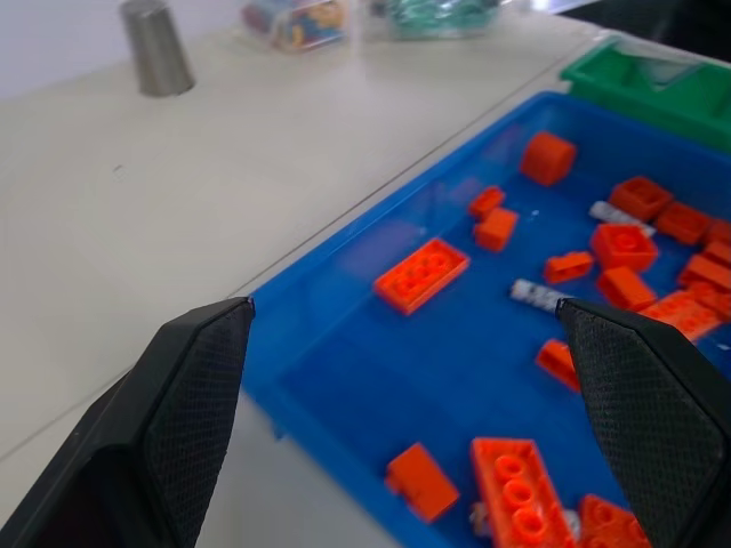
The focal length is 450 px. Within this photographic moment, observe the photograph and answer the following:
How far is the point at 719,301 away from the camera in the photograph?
0.28 metres

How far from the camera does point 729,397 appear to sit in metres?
0.06

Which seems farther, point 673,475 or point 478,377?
point 478,377

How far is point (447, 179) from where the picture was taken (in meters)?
0.30

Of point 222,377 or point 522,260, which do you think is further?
point 522,260

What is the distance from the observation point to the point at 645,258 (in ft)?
0.99

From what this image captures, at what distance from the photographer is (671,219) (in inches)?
13.17

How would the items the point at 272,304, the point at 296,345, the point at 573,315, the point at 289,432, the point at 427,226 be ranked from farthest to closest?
the point at 427,226
the point at 296,345
the point at 272,304
the point at 289,432
the point at 573,315

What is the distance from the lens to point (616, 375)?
7.9 centimetres

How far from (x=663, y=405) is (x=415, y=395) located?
0.614 feet

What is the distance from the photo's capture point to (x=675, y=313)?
0.27 metres

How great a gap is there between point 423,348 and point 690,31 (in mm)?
909

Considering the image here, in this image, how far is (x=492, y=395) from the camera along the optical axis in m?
0.25

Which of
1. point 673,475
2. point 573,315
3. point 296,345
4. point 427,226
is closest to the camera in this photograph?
point 673,475

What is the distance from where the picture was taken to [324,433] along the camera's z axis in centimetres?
17.9

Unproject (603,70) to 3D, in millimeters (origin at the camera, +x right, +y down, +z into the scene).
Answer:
(236, -205, 437)

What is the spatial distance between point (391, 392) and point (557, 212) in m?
0.21

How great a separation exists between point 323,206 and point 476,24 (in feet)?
1.46

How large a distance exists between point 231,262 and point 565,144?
10.95 inches

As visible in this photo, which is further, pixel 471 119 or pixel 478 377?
pixel 471 119

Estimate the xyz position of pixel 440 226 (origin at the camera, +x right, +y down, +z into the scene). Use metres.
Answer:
(0.055, -0.037, 0.329)

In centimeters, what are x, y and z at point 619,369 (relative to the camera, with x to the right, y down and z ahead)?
(4.5, 1.6, 7.8)

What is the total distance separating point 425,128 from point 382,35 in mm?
251
